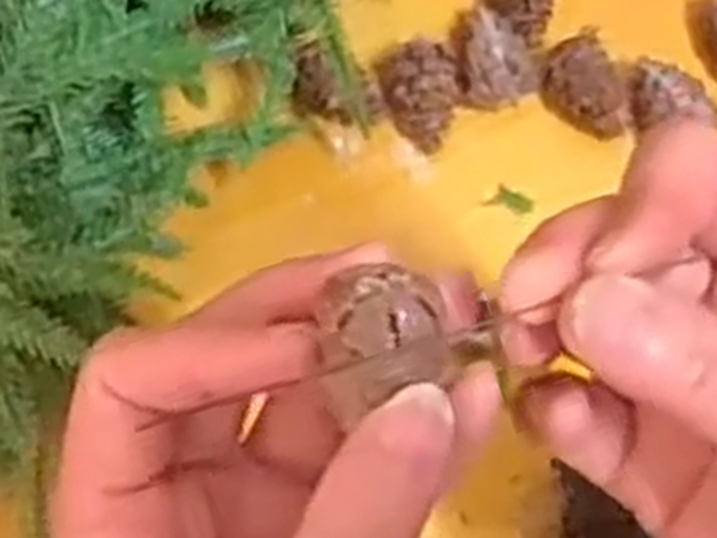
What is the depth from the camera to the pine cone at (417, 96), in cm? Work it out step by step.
Opposite edges: (422, 37), (422, 154)
Actual size across the view ~ 3.8 cm
Size in pixels = 154 - 37 = 117 px
Focal length ~ 1280 px
Distance from the camera = focal length * actual size / size in pixels = 1280 * 3.8 / 117 = 41.6 cm
